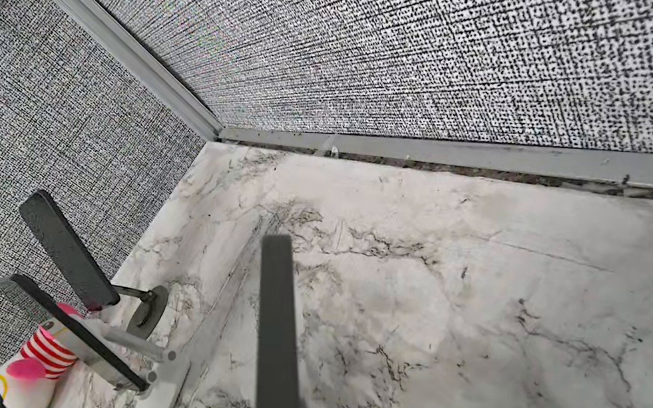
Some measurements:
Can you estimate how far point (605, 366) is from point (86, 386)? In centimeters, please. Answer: Approx. 58.8 cm.
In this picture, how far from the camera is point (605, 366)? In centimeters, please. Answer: Approx. 21.2 cm.
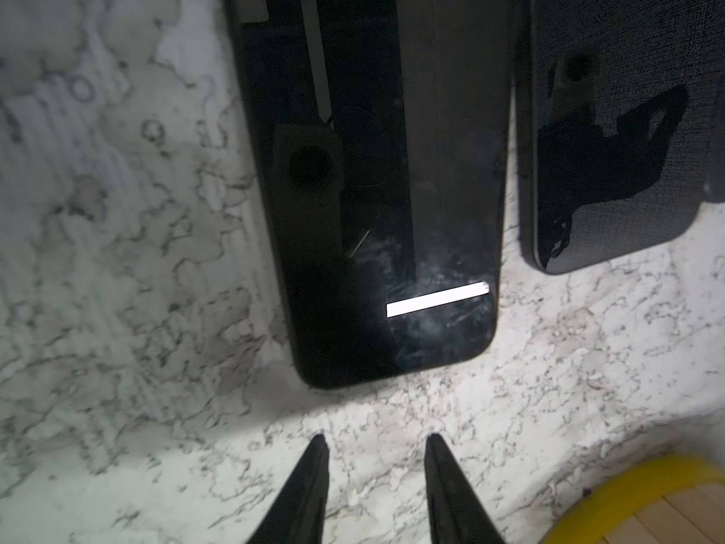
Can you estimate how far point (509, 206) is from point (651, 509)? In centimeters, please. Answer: Approx. 16.2 cm.
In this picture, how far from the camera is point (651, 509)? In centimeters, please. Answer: Approx. 13.9 cm.
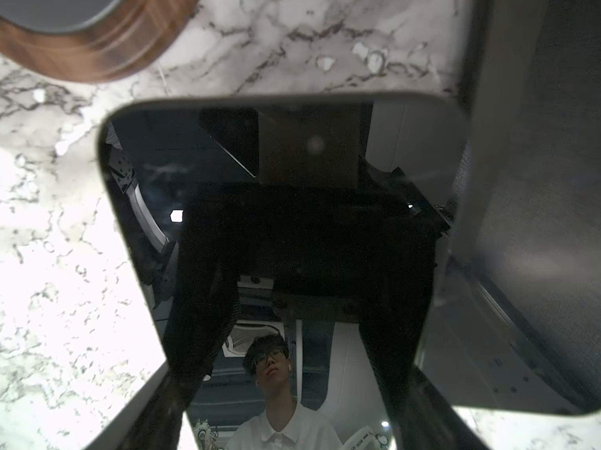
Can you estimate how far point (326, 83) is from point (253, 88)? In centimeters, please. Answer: Approx. 2.3 cm.
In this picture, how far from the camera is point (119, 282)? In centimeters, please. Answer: Approx. 11.2 cm.
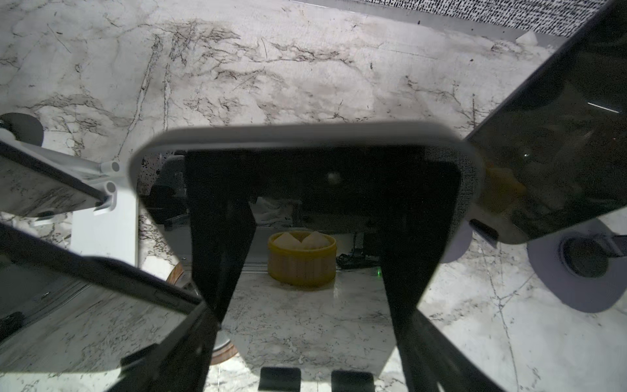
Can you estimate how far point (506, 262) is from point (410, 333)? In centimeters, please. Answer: Approx. 19.2 cm.
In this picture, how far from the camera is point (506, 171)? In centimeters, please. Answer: Approx. 12.4 cm.
